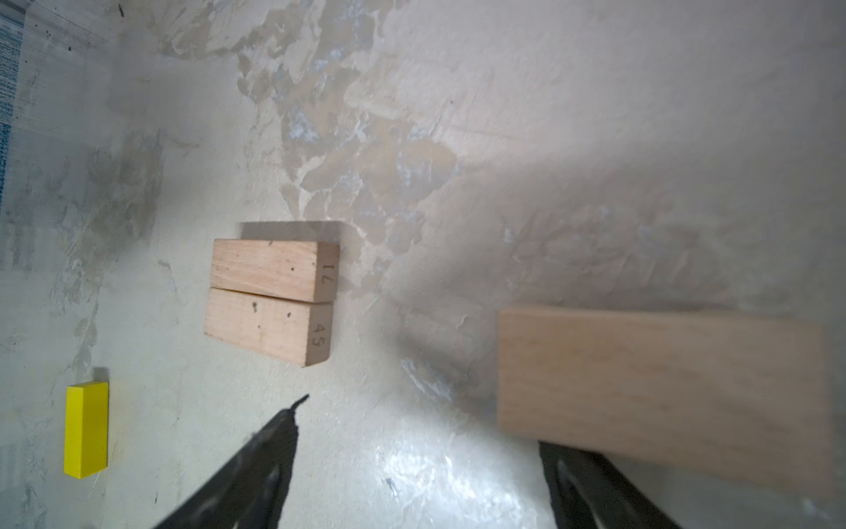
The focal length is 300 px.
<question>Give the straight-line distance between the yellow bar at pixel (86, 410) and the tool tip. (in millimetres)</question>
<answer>284 millimetres</answer>
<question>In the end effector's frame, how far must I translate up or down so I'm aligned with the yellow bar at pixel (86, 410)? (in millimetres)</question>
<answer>down by 106 millimetres</answer>
